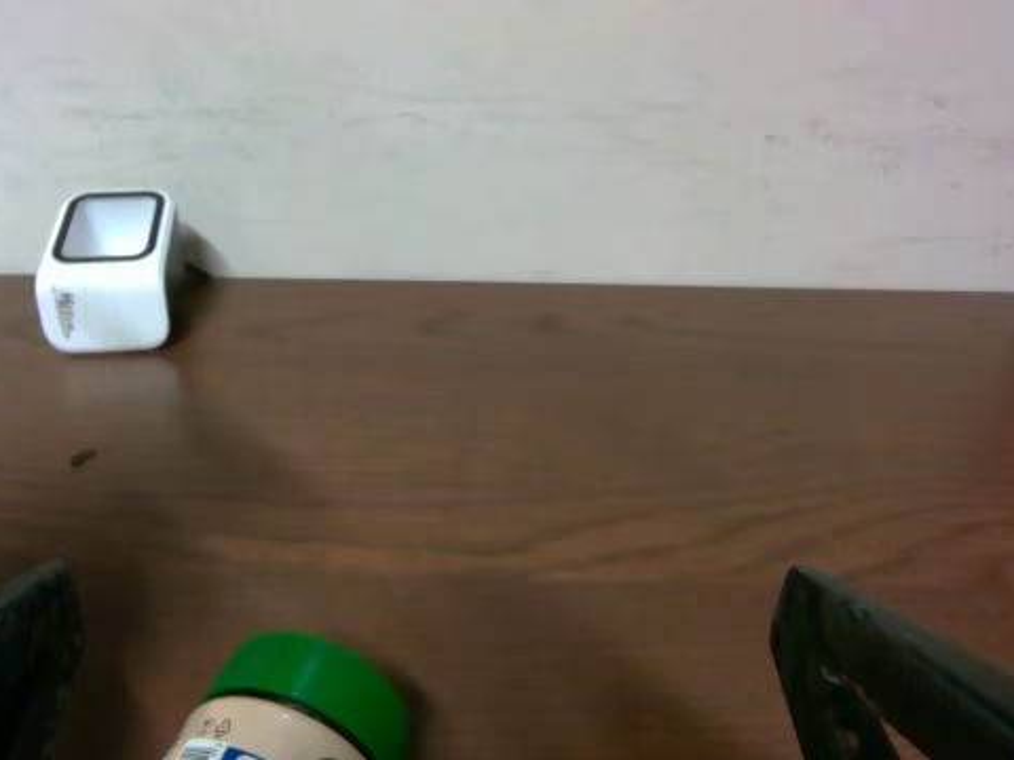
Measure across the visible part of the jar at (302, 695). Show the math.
Actual size ~ 6.0 cm
Endpoints: (205, 695), (400, 695)
Size in the image = 400 - 205 = 195 px
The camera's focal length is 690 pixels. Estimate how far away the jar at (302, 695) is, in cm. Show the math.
Distance from the camera = focal length * actual size / size in the image = 690 * 6.0 / 195 = 21.2 cm
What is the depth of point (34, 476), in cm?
38.1
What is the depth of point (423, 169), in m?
0.569
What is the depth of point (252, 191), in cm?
58.1
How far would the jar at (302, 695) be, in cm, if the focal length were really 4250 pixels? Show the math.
Distance from the camera = focal length * actual size / size in the image = 4250 * 6.0 / 195 = 130.8 cm
